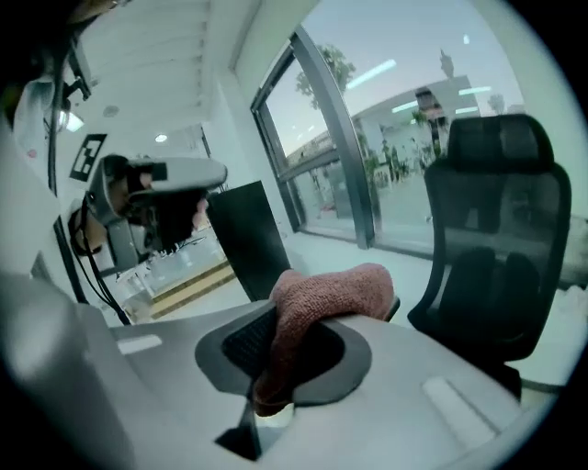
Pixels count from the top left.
Prompt: Does the camera see the point at (264, 248) from a shorter distance than the point at (385, 177)?
Response: No.

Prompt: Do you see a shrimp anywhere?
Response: No.

Prompt: Find the cloth and give the pixel.
Response: (316, 312)

